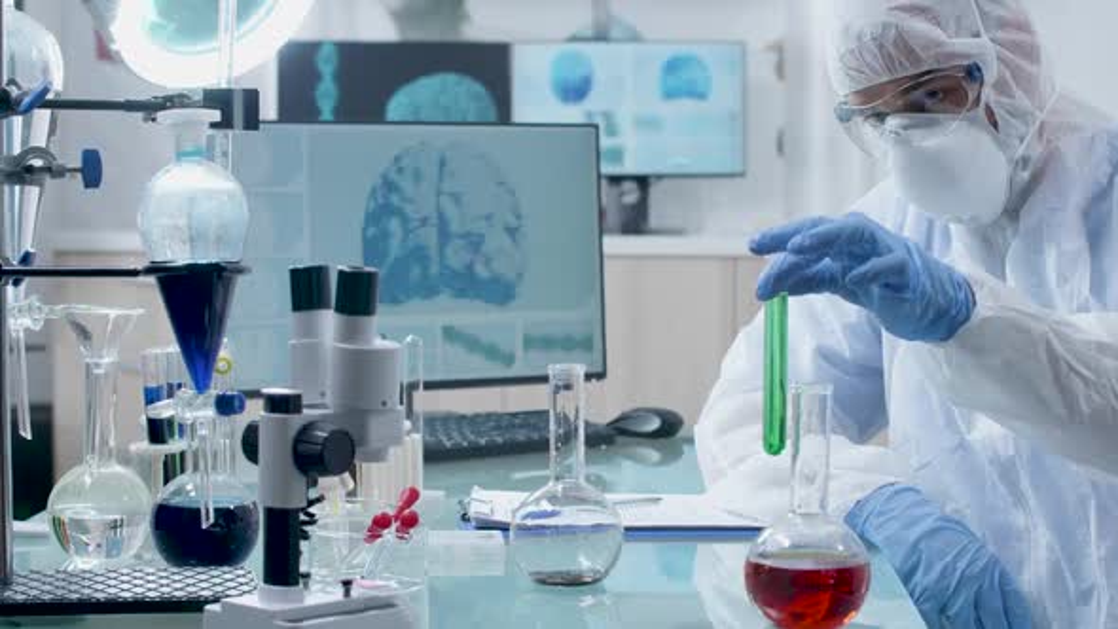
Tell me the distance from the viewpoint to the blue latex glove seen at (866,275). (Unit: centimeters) I'd say 178.0 centimeters.
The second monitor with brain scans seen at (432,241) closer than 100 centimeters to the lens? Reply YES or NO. NO
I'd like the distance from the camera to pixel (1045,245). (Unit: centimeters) The depth is 204.0 centimeters.
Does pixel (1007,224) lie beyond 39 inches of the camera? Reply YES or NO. YES
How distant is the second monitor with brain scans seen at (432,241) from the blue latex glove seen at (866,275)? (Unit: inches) It's about 27.1 inches.
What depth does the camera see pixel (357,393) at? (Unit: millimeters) Approximately 1395 millimeters.
